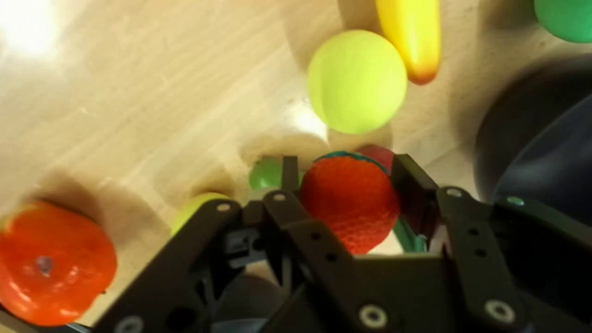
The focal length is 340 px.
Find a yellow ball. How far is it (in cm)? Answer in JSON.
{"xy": [356, 67], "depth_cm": 18.9}
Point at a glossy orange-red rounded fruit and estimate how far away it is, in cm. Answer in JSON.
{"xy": [58, 260], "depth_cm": 22.7}
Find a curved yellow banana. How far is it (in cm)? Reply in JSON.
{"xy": [410, 16], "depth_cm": 18.6}
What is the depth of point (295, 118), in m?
0.252
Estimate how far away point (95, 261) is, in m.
0.244
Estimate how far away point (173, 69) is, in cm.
21.3
